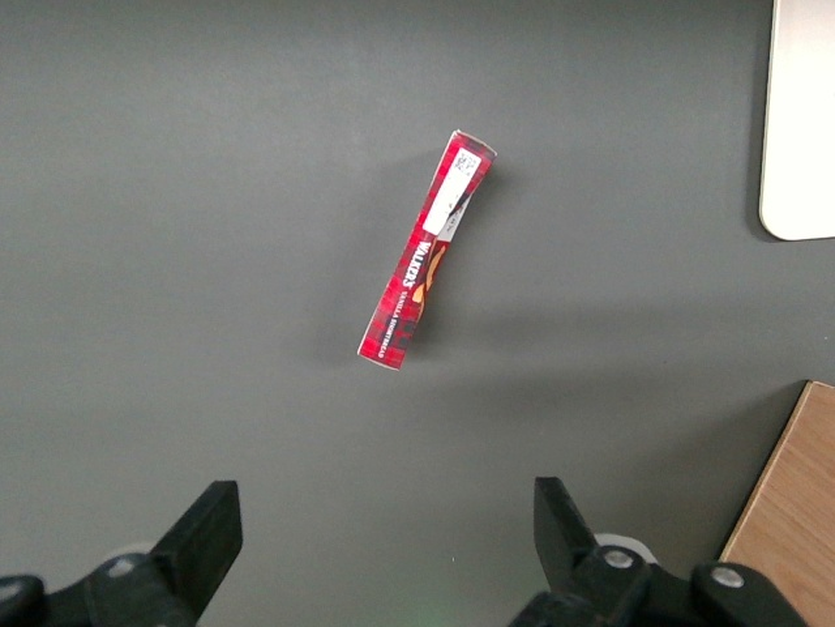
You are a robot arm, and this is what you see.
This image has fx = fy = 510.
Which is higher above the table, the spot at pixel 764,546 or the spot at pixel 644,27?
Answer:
It's the spot at pixel 764,546.
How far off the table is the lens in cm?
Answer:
The camera is at 53.5 centimeters.
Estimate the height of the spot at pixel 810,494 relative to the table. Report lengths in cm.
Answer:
It's 7.5 centimeters up.
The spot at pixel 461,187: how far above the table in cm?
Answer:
It's 10.4 centimeters up.
